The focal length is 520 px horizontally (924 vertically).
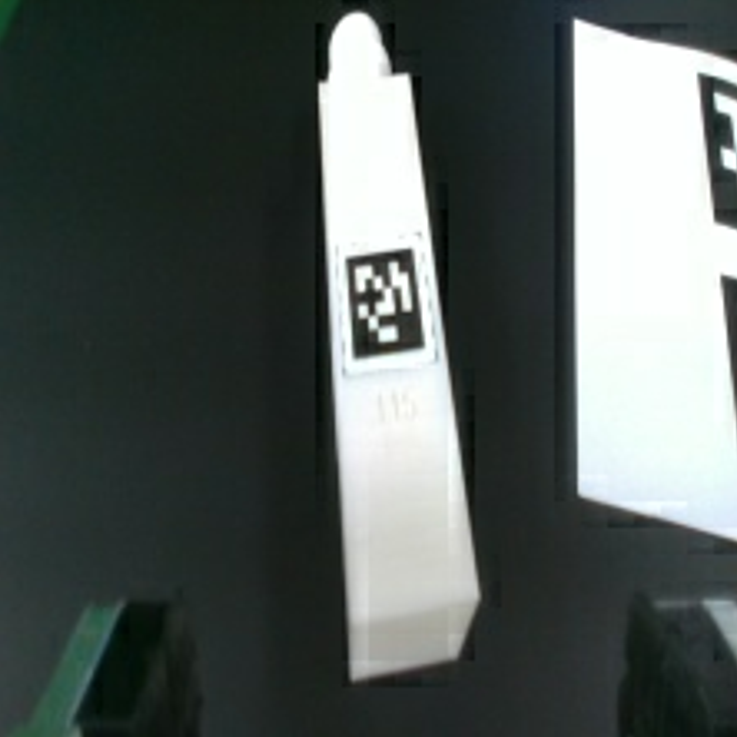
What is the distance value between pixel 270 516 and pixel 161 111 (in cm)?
11.1

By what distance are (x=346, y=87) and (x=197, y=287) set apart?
0.212 feet

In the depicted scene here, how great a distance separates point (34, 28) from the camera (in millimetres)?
222

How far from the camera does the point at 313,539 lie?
15.6cm

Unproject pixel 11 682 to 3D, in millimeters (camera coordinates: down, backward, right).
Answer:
(47, -141, -96)

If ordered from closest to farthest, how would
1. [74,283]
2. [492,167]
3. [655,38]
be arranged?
[74,283] → [492,167] → [655,38]

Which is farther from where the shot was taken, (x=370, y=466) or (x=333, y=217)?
(x=333, y=217)

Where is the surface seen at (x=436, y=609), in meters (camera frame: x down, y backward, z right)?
(0.031, -0.121, 0.016)

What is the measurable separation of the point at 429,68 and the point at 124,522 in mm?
153

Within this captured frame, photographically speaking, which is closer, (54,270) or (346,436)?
(346,436)

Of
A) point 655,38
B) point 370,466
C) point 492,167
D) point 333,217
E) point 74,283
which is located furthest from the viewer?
point 655,38

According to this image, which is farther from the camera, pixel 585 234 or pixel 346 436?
pixel 585 234

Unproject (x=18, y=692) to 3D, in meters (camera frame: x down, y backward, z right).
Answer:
(0.049, -0.141, -0.093)

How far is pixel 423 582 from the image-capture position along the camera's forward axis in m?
0.122

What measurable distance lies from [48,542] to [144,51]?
12.2 centimetres

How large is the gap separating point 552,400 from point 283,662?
0.097 m

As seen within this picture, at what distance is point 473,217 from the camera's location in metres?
0.197

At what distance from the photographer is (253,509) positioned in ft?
0.520

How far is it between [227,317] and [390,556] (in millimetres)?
85

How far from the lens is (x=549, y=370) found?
17.6cm

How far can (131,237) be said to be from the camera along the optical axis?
18.9 cm

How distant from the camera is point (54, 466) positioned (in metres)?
0.161

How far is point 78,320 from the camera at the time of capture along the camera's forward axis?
0.583ft
